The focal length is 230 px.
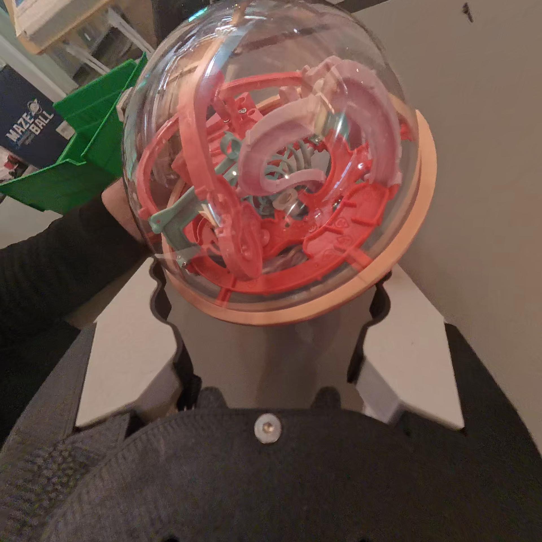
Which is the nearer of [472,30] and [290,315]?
[290,315]

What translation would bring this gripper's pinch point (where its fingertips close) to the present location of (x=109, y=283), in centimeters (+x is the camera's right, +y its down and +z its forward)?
(-23.2, 3.2, 17.4)

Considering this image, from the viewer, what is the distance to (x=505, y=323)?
145mm

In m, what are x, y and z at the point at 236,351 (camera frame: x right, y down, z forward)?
(-0.032, 0.074, 0.210)

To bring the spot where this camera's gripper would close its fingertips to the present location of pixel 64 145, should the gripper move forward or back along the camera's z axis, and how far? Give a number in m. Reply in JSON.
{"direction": "forward", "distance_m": 0.482}

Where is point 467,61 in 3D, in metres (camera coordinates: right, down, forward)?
(0.202, -0.215, 0.234)

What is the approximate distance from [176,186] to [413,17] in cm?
41.0

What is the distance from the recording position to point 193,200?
100 millimetres

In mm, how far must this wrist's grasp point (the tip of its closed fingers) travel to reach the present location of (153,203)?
73

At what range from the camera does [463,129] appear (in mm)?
206

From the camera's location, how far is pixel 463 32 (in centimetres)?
25.0

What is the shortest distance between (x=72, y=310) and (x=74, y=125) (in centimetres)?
42.6

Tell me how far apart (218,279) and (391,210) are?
8.5 centimetres

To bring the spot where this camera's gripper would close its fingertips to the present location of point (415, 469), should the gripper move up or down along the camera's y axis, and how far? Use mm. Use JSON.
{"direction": "down", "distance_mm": 53}

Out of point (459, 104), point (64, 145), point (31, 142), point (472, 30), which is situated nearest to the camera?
point (459, 104)

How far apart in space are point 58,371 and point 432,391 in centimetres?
10.3

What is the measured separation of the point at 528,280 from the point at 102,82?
0.631 meters

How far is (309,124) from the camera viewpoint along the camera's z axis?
0.308 ft

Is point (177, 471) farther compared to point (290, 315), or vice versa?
point (290, 315)

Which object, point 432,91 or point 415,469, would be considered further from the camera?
point 432,91

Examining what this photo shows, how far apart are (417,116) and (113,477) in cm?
17.1

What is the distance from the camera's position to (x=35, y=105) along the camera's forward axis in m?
0.568

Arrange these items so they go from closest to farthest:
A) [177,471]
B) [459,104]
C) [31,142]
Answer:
[177,471] → [459,104] → [31,142]

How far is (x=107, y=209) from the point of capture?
0.885ft

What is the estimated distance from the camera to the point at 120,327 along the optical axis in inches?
3.07

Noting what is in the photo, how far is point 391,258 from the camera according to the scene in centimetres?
9.8

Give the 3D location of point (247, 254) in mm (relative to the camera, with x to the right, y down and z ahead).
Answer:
(-10, -7, 98)
